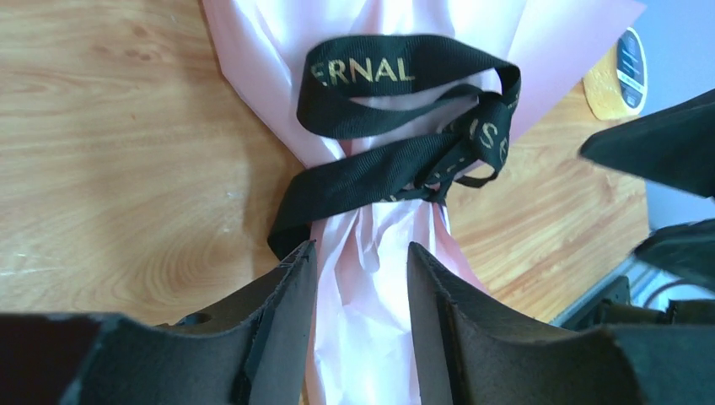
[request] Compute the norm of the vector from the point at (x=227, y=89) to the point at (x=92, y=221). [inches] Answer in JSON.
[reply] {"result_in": 3.4}
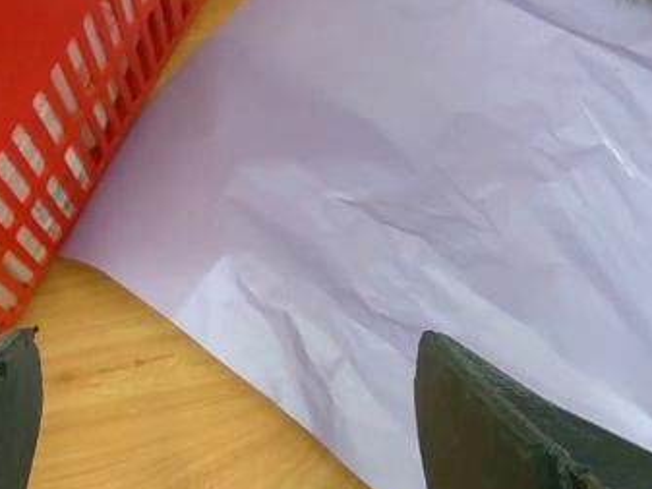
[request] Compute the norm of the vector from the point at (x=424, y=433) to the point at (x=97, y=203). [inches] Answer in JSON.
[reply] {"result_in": 12.6}
